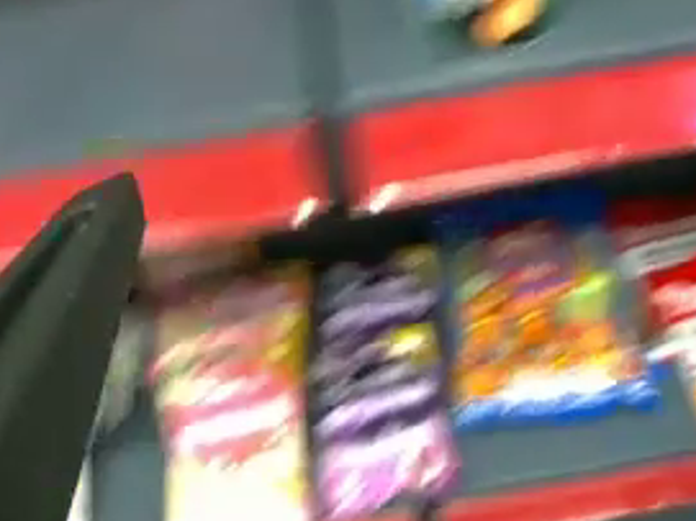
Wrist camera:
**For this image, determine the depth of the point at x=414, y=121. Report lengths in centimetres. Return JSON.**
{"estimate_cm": 36.6}

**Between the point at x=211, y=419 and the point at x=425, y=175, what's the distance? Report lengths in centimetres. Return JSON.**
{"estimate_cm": 41.7}

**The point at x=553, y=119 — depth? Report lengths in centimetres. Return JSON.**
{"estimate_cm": 36.4}

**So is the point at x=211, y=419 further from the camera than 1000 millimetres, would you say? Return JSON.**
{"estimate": false}

